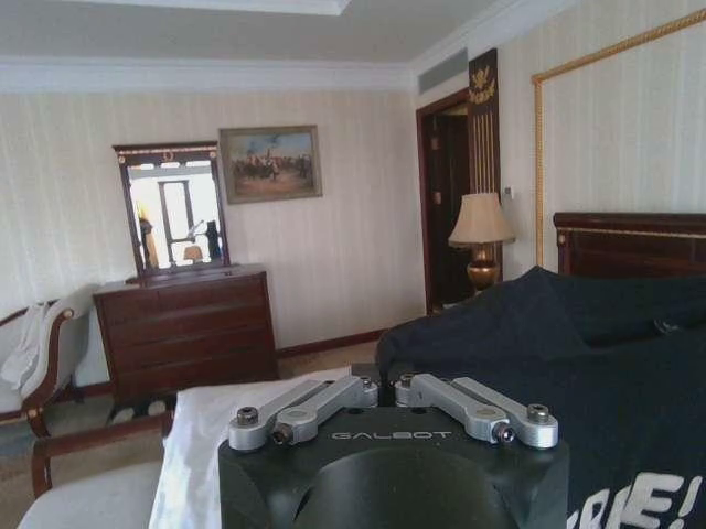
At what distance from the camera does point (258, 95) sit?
342.1cm

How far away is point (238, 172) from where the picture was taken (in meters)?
3.444

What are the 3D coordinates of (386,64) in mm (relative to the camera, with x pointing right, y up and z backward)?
(272, 1761, -3703)

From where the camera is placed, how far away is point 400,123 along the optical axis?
3844 mm

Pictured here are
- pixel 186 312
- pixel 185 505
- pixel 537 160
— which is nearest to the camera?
pixel 185 505

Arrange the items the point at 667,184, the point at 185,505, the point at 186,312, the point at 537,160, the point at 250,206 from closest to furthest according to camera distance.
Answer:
the point at 185,505
the point at 667,184
the point at 537,160
the point at 186,312
the point at 250,206

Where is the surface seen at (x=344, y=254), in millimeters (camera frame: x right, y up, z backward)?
(-88, 145, -3843)

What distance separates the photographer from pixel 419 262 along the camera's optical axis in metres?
4.090

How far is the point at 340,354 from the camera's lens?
3.795 m

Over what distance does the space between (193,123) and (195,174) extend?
0.384 m

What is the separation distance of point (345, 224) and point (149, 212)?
1564 mm

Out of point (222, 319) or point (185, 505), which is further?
point (222, 319)

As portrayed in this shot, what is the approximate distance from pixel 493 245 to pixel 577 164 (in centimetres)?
83.8

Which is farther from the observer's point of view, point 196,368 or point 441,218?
point 441,218

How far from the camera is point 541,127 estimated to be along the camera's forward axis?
2.507 meters

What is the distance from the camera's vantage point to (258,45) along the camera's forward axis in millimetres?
3024

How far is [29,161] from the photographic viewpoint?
2.987 meters

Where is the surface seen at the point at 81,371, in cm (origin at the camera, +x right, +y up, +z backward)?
(-207.0, -76.9, -327.2)

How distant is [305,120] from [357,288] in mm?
1500

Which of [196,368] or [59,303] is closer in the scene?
[59,303]

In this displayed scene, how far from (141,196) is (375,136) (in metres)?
1.951

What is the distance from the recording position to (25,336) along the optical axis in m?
2.814

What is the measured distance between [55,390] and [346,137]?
9.108 feet
